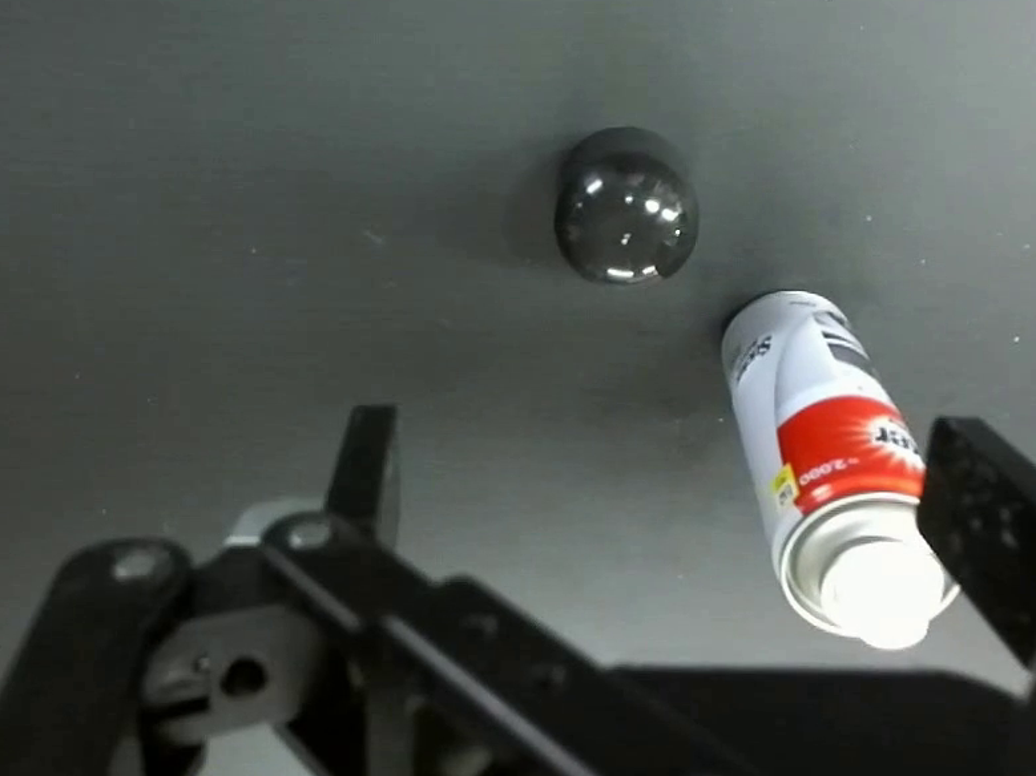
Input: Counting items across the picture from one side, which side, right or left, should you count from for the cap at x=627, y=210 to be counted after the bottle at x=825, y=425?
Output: Right.
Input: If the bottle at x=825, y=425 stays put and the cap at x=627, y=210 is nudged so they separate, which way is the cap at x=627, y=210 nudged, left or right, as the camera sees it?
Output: Left.
